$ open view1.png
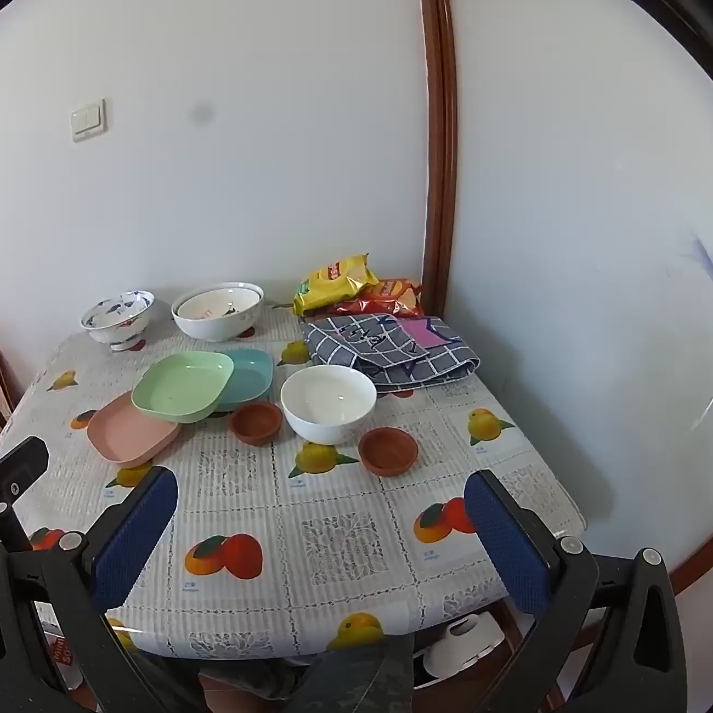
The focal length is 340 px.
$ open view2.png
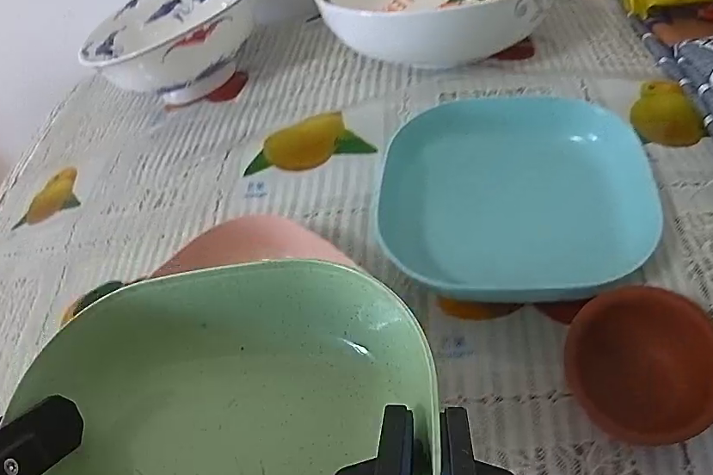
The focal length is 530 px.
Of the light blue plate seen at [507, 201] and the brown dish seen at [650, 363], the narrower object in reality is the brown dish.
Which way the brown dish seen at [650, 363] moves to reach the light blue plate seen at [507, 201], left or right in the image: left.
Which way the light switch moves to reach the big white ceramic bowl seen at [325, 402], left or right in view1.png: right.
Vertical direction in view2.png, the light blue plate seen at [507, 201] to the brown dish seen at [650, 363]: down.
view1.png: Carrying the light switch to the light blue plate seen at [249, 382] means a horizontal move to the right in the frame.
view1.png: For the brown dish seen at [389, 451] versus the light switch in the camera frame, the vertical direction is down.
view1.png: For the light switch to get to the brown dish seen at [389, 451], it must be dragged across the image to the right.
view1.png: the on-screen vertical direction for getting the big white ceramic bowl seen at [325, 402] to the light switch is up
